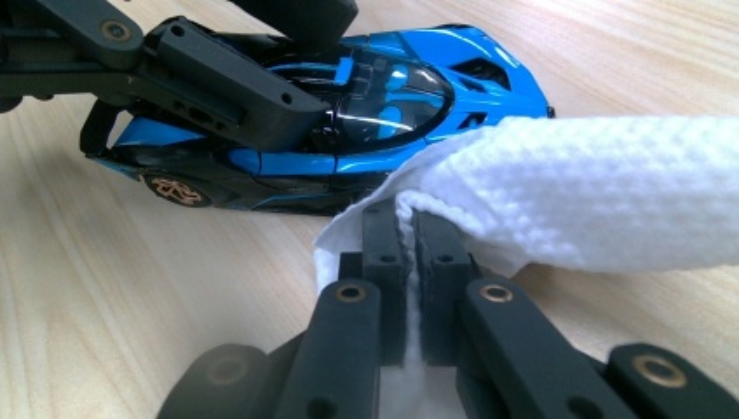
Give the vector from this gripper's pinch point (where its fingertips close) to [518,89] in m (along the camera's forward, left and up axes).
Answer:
(0.005, -0.038, 0.044)

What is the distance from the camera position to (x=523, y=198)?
7.3 cm

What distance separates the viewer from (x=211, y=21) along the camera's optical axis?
0.208m

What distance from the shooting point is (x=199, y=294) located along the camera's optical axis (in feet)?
0.402

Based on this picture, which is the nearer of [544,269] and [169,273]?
[544,269]

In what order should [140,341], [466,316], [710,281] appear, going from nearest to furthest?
[466,316], [710,281], [140,341]

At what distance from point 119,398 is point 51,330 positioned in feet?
0.130

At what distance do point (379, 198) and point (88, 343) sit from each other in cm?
10.7

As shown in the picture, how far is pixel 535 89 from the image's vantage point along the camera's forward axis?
0.118 meters

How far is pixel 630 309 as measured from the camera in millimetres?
97

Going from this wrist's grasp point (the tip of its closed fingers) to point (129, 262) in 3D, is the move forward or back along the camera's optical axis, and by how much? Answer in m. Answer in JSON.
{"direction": "forward", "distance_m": 0.022}

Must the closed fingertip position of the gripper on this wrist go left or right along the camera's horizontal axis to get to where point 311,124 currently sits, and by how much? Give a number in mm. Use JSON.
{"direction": "left", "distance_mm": 24}

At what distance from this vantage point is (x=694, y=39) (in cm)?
14.0

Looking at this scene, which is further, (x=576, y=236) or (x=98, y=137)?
(x=98, y=137)

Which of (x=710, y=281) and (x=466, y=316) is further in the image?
(x=710, y=281)

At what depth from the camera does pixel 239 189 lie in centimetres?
12.2

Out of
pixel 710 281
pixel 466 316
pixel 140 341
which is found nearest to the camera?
pixel 466 316

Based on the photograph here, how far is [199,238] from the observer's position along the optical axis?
13.4cm

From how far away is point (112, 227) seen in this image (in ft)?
0.472

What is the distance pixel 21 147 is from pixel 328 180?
0.561 ft

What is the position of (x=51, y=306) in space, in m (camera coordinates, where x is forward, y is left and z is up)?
(0.130, 0.110, -0.034)

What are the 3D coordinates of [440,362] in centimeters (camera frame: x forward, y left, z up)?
(7.4, -1.4, -3.0)

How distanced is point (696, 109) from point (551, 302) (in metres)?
0.086

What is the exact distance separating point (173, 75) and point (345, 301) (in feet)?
0.213

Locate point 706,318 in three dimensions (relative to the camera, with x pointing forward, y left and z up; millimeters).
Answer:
(93, -84, -27)

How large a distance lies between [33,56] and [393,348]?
0.091 meters

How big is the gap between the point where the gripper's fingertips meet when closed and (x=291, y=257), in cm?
3.7
